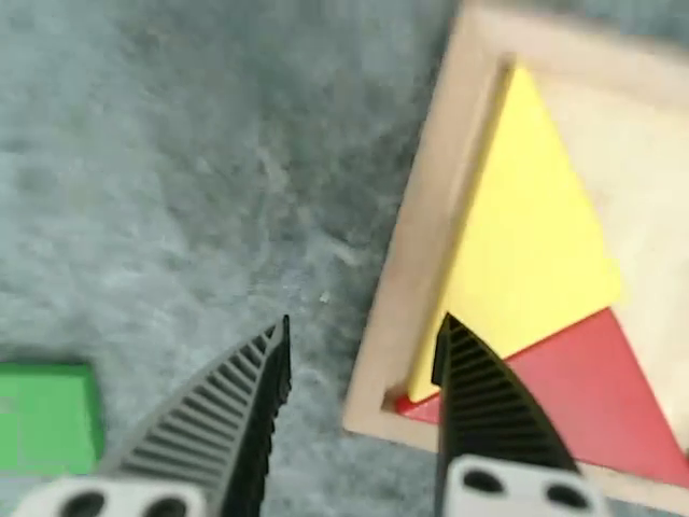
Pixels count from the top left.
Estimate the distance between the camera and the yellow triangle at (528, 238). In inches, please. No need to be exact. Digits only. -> 5
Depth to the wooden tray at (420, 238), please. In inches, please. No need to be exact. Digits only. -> 5
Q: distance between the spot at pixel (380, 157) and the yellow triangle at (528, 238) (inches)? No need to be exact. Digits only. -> 2
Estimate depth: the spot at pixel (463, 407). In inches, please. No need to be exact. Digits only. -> 4
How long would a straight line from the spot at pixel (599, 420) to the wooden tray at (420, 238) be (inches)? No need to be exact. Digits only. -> 3
